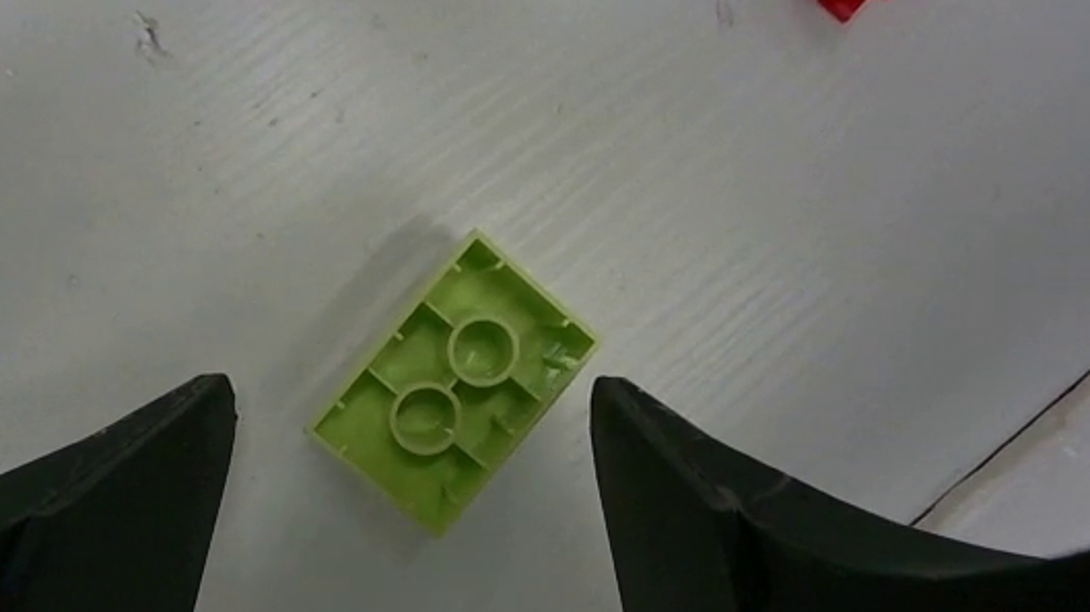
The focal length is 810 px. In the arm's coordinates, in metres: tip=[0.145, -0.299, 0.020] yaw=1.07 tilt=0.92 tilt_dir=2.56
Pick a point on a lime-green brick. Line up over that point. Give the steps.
Lime-green brick: pixel (450, 384)
Where the gripper would land: (422, 394)
Gap right in the image ≈ 0.005 m
Gap up in the image ≈ 0.003 m
Image right, in the arm's axes = (cos(yaw), sin(yaw)) = (cos(1.07), sin(1.07)) = (0.480, 0.877)
Image up, in the arm's axes = (-sin(yaw), cos(yaw)) = (-0.877, 0.480)
Move = gap right · image right + gap up · image up = 0.005 · (0.480, 0.877) + 0.003 · (-0.877, 0.480) = (0.000, 0.006) m
New position = tip + move = (0.145, -0.299) + (0.000, 0.006) = (0.145, -0.293) m
Length of the move = √(0.000² + 0.006²) = 0.006 m
Lined up before moving (within 0.02 m)? 0.006 < 0.02, so yes
